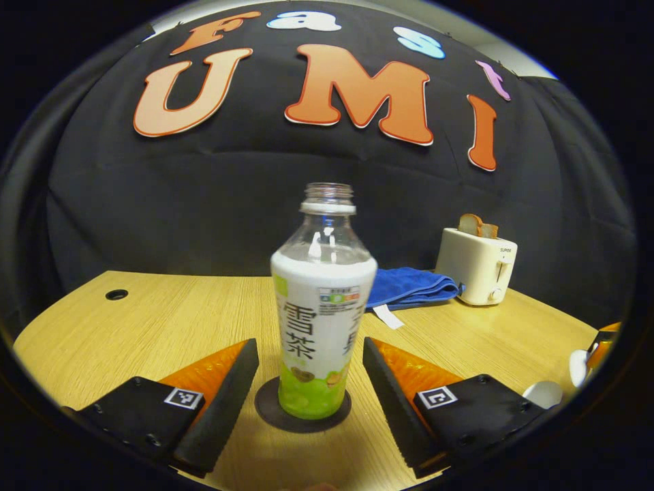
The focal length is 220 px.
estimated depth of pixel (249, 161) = 0.37 m
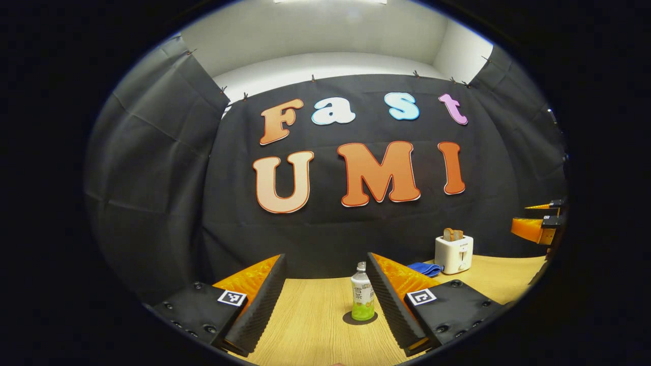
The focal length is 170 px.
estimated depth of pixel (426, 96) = 0.76 m
